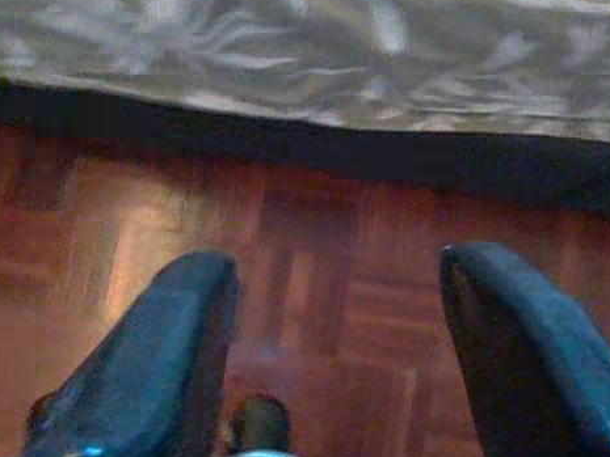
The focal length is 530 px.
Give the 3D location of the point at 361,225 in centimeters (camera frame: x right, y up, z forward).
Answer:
(7.5, 0.3, 70.6)

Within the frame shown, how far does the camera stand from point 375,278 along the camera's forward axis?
0.701 meters

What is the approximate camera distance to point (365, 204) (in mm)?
706

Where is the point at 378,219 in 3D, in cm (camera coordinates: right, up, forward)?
(9.8, 1.2, 70.7)

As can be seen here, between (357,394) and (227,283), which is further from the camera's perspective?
(357,394)

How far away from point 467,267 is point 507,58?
33.7cm

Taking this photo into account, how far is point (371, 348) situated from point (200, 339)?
64.9cm

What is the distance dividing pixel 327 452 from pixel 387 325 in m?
0.181

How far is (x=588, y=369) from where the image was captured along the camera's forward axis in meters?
0.060

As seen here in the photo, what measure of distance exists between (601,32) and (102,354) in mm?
384

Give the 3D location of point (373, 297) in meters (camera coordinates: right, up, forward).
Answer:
(0.090, -0.093, 0.699)

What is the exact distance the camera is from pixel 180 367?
0.210 ft

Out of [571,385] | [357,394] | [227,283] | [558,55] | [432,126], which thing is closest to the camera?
[571,385]

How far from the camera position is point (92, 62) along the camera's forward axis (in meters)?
0.485

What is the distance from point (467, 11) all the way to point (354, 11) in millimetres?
74

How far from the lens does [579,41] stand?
35.2cm

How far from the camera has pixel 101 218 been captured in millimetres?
706

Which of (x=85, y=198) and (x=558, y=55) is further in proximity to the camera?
(x=85, y=198)

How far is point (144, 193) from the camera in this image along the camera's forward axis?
70.9 centimetres

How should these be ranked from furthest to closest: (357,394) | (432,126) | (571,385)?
1. (357,394)
2. (432,126)
3. (571,385)

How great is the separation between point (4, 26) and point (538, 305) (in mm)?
518

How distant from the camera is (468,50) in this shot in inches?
14.82

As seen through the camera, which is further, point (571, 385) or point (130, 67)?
point (130, 67)
